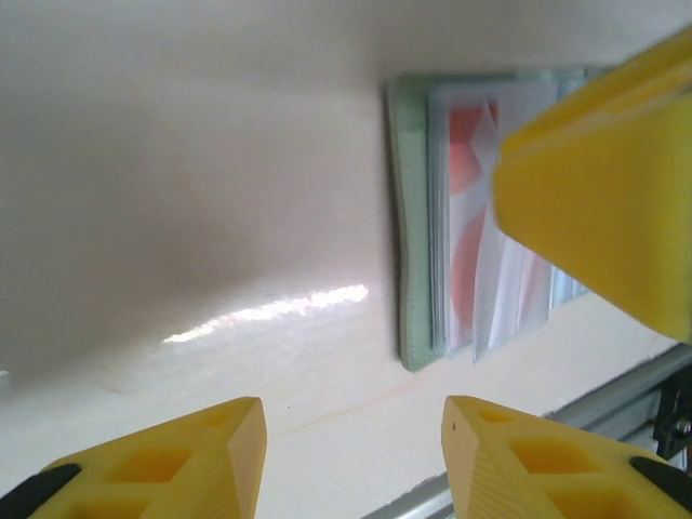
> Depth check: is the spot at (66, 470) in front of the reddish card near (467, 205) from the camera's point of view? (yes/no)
Yes.
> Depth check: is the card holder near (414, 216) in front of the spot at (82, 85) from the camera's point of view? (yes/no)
No.
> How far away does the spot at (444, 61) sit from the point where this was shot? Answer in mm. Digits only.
142
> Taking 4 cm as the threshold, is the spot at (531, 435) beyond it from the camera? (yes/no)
Yes.
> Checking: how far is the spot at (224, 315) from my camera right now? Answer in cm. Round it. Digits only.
12
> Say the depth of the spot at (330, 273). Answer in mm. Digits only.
138
